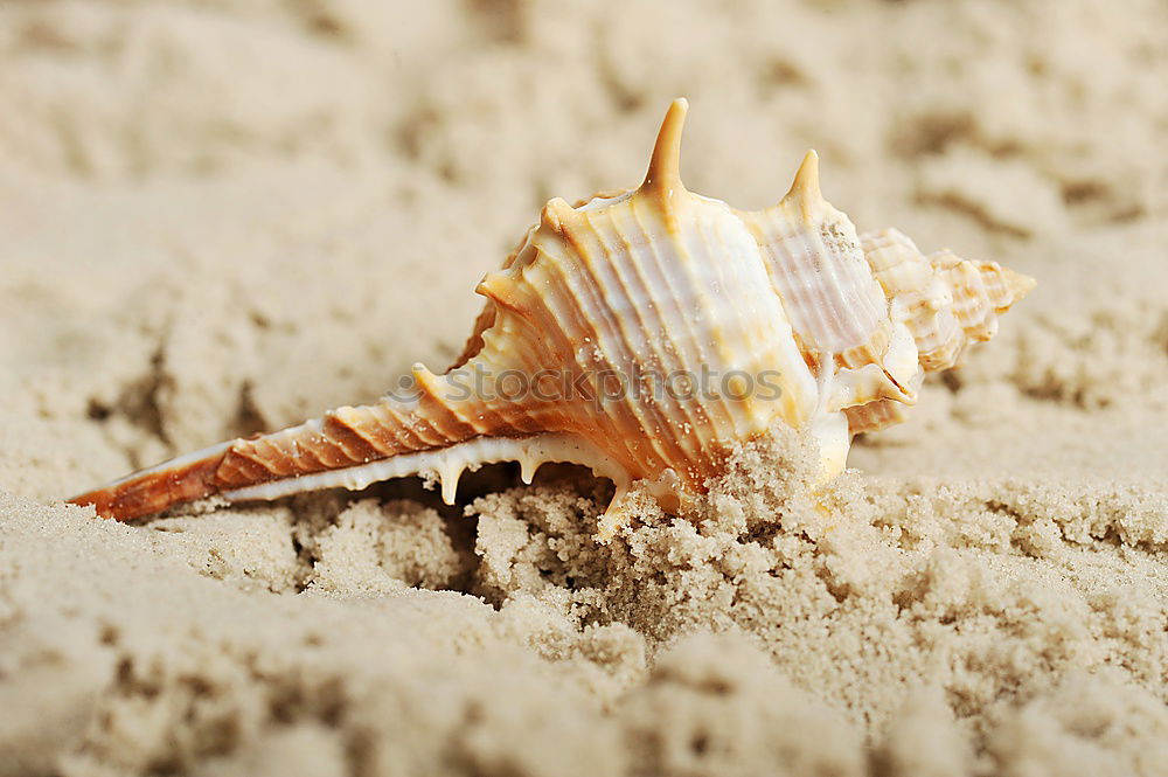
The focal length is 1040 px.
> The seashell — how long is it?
9 cm
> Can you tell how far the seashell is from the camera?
9 cm
